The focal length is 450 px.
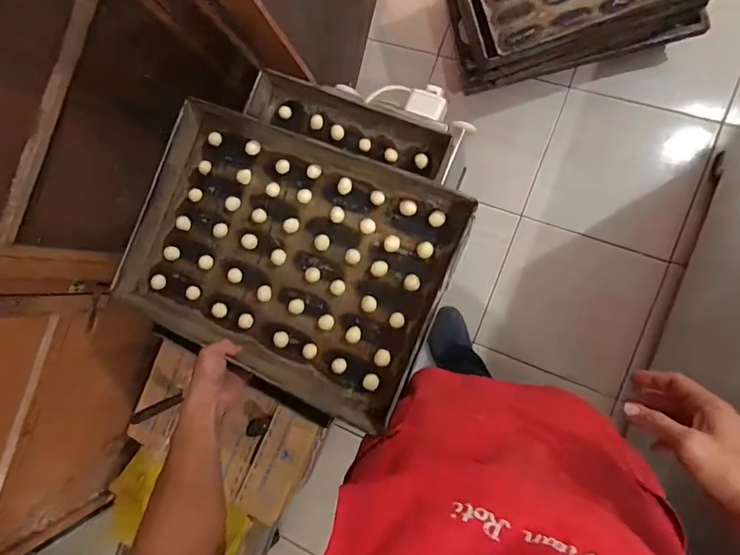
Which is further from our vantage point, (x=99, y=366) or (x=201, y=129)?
(x=99, y=366)

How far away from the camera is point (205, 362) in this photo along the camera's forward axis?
65.2 cm

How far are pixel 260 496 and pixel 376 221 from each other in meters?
0.768

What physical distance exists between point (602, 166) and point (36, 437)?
1.621m

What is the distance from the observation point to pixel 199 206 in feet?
2.513

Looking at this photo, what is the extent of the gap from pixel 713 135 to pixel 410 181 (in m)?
1.066

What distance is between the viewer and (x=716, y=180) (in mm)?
1221

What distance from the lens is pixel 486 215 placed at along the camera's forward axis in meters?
1.353

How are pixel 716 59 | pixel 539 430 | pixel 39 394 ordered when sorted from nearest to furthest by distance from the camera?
pixel 539 430
pixel 39 394
pixel 716 59

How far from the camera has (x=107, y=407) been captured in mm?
1155

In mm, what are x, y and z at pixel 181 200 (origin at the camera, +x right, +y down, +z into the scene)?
(-334, -136, 778)

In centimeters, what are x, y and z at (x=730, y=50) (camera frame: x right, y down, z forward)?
(96.8, -61.5, 125.7)

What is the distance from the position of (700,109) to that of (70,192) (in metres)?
1.568

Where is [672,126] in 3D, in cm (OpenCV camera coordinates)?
(84.3, -42.6, 130.7)

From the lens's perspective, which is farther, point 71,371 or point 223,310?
point 71,371

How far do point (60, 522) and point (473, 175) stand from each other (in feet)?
4.656

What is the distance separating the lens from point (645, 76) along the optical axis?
130.4 centimetres

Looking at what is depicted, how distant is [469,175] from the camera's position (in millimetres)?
1322

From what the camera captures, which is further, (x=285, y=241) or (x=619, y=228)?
(x=619, y=228)

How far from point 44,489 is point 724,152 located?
188.8cm

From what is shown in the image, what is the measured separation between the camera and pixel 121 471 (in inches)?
49.07

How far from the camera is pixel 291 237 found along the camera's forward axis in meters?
0.744

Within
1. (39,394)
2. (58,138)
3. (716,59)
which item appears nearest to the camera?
(58,138)
